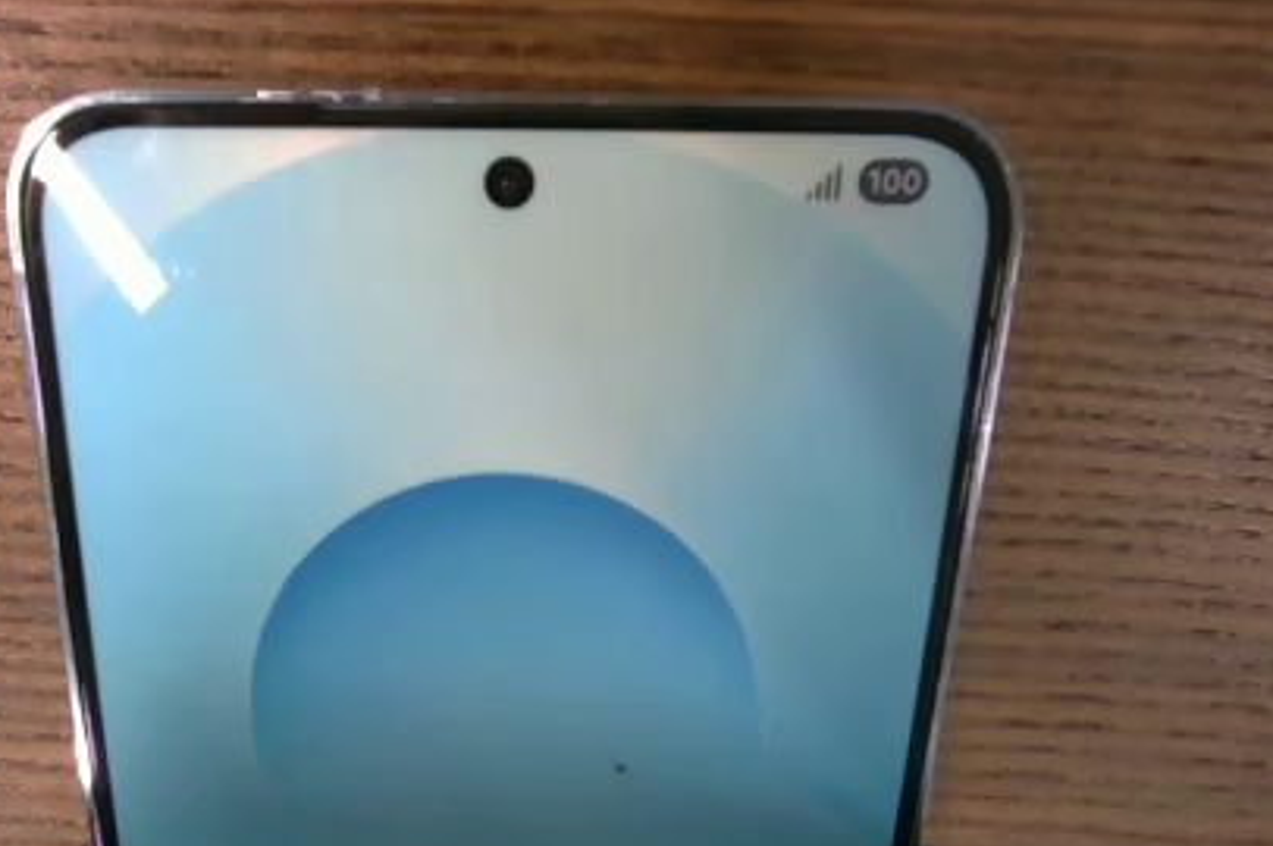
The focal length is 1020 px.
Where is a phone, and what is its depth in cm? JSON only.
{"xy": [518, 371], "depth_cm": 7.0}
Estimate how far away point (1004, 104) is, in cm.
7.8
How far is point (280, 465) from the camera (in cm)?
7.2
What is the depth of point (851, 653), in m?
0.08
